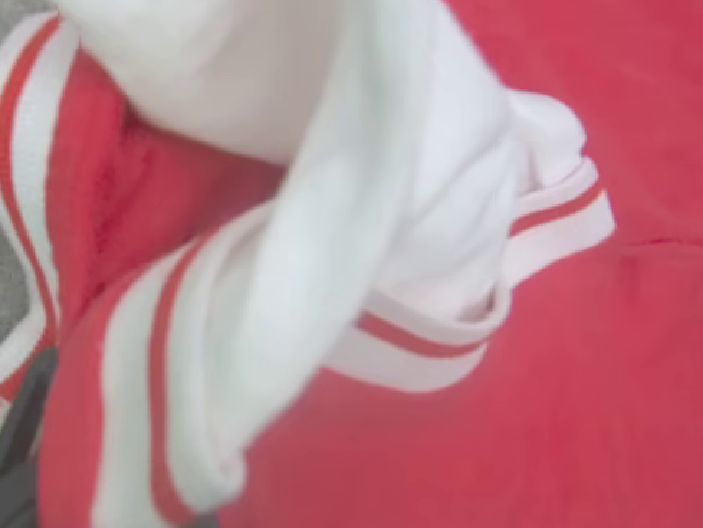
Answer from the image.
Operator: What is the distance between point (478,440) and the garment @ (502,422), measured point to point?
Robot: about 0.007 meters
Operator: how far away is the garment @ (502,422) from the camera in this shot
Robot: about 0.168 meters
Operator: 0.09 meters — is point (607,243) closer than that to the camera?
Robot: no
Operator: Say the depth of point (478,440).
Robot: about 0.165 meters
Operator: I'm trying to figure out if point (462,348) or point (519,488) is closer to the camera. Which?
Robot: point (462,348)
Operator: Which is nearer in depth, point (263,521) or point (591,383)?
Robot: point (263,521)
